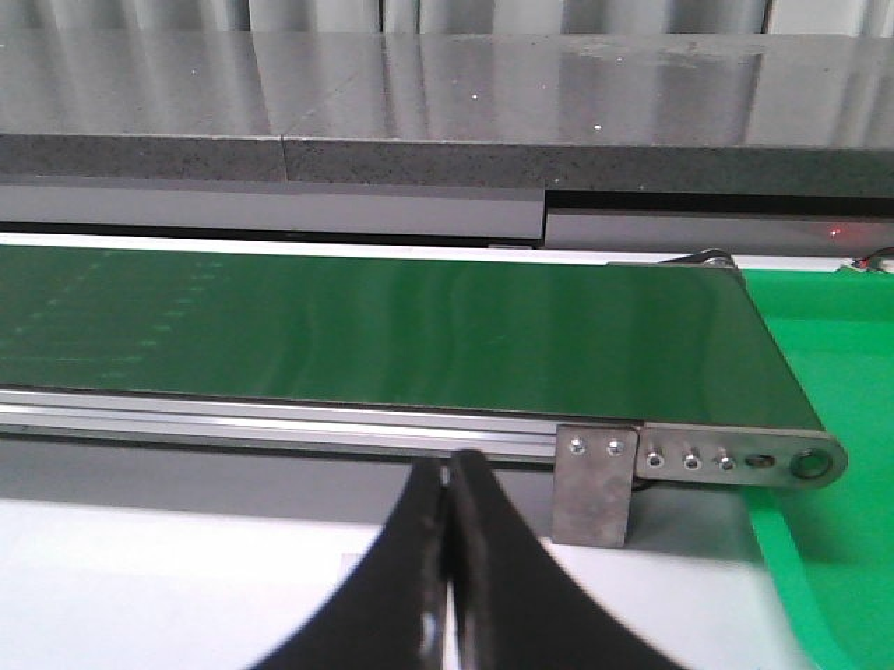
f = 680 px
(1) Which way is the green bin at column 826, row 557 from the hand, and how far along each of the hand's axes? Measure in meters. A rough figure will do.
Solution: 0.17 metres to the right, 0.13 metres down, 0.15 metres forward
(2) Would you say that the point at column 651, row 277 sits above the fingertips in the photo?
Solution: Yes
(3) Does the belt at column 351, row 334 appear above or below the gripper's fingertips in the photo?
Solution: Above
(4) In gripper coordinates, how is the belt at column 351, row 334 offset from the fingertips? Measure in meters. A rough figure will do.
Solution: 0.05 metres to the left, 0.06 metres down, 0.23 metres forward
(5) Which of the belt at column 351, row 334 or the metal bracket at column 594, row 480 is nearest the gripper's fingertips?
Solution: The metal bracket
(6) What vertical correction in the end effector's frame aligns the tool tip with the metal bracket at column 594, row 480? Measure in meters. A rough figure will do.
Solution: 0.10 metres down
